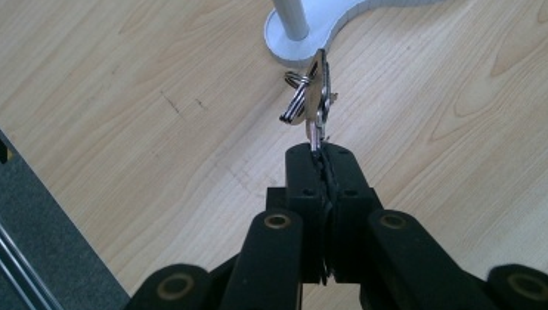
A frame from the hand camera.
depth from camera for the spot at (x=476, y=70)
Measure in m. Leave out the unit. 0.251
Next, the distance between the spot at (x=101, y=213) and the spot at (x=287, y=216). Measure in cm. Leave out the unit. 28.7
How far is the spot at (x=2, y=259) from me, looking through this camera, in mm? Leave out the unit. 1055
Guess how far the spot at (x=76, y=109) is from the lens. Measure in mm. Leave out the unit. 324
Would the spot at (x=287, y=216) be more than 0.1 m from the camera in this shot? no
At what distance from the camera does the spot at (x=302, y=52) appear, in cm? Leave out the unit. 26.9
